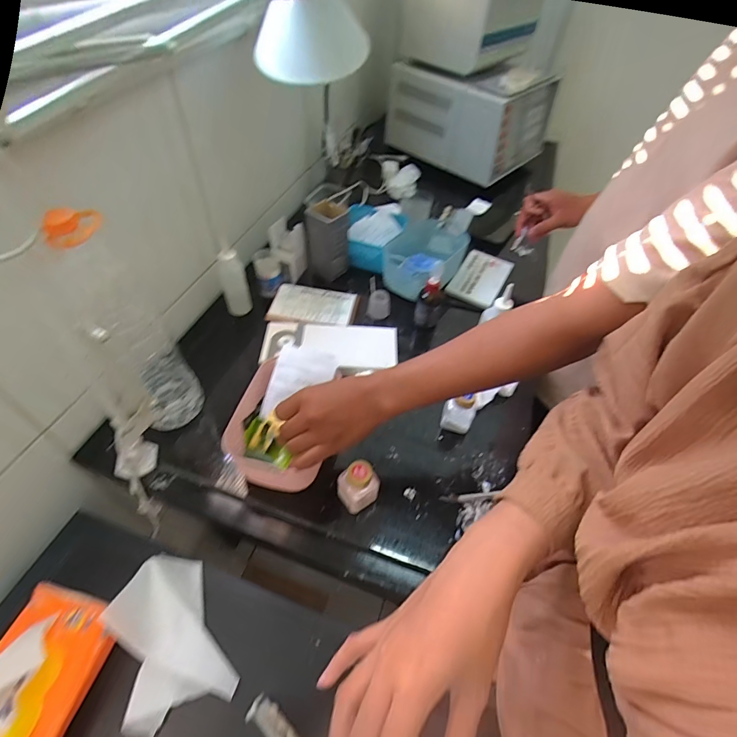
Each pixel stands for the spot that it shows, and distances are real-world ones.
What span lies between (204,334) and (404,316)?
0.430m

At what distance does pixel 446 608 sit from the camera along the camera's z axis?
0.255m

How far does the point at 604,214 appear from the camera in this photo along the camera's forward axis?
0.547 metres

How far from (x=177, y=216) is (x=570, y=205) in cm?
70.4

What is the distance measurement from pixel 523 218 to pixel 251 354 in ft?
2.069

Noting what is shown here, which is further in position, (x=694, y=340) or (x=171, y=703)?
(x=171, y=703)

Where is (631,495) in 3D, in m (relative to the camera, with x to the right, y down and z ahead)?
(0.147, 0.071, 0.223)

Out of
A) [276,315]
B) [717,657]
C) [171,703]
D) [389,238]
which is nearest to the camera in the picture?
[717,657]

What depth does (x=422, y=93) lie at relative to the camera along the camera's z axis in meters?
1.366

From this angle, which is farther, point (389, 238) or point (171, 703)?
point (389, 238)

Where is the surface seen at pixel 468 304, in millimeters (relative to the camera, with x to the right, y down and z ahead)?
(200, -128, 802)

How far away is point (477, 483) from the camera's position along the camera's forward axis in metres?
0.555

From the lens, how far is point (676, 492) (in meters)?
0.202

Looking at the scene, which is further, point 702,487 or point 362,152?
point 362,152

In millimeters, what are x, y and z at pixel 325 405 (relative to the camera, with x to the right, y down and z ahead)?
(-48, 41, 445)

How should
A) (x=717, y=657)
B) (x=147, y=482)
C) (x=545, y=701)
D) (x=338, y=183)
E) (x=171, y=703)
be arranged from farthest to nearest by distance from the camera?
(x=338, y=183), (x=147, y=482), (x=171, y=703), (x=545, y=701), (x=717, y=657)

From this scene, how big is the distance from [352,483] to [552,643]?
0.244m

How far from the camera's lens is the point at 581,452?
0.315 meters

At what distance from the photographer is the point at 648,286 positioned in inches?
13.71

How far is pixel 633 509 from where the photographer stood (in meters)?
0.223

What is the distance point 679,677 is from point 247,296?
754 mm

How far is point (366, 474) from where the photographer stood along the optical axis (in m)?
0.483

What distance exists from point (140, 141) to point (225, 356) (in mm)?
425
